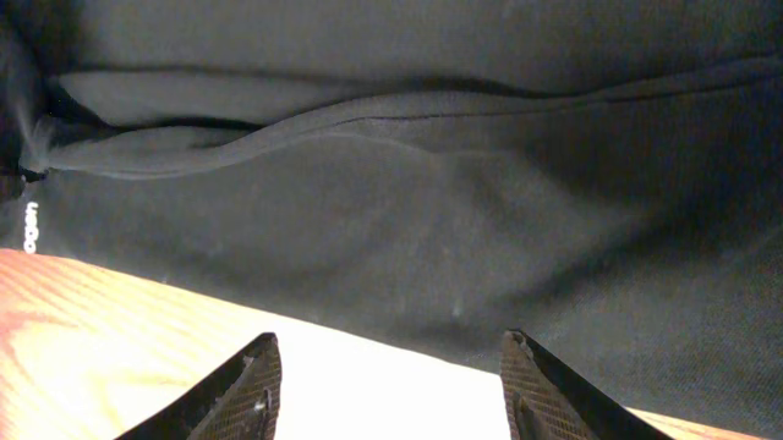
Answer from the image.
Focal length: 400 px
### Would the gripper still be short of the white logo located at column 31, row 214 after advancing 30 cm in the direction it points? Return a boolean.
false

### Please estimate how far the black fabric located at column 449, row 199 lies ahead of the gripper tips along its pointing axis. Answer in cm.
8.5 cm from the fingertips.

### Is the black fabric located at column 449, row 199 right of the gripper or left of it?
Right, no doubt.

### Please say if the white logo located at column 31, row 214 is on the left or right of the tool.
My answer: left.

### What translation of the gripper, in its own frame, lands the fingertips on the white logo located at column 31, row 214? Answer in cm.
Go 24.6 cm to the left, 3.8 cm down and 17.3 cm forward.

